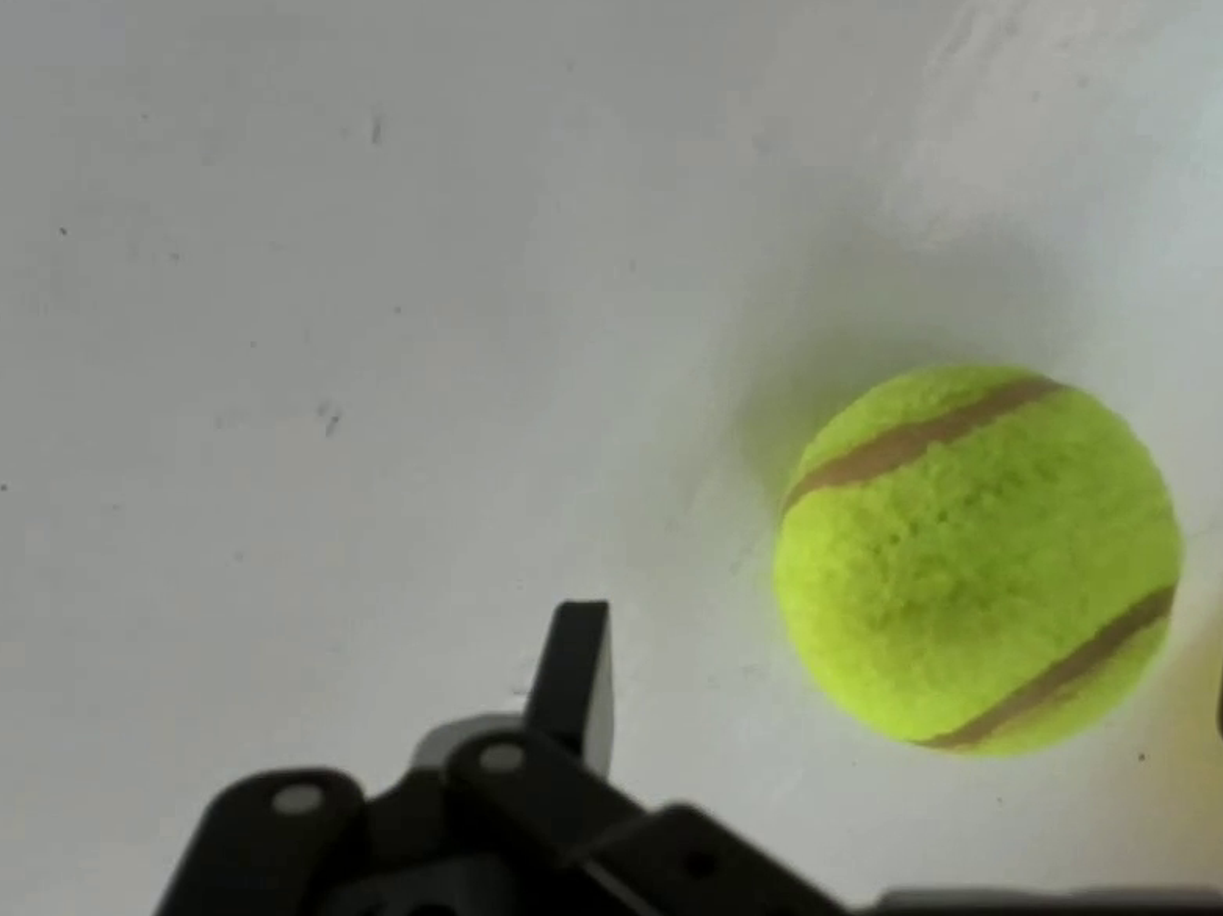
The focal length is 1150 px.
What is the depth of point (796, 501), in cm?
18.9
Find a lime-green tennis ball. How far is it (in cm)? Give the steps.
Location: (977, 559)
Edge pixels: (779, 515), (1173, 601)
Span in the image = sqrt((1173 - 779)^2 + (601 - 515)^2) = 403 px
Actual span: about 6.2 cm
Depth = focal length * actual span / span in the image = 1150 * 6.2 / 403 = 17.7 cm
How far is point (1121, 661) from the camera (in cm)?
17.6
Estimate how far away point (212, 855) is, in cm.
9.9
